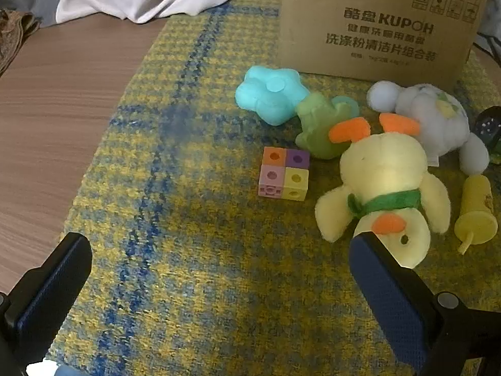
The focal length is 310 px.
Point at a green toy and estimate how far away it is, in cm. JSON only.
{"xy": [318, 126], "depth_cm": 26.0}
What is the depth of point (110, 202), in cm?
26.7
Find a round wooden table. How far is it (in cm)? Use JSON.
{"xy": [30, 116], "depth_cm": 37.1}
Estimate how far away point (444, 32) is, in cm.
25.8
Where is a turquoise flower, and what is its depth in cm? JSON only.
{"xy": [271, 95], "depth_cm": 30.6}
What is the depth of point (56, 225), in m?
0.260
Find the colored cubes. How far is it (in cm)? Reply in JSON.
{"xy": [283, 173], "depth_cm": 25.1}
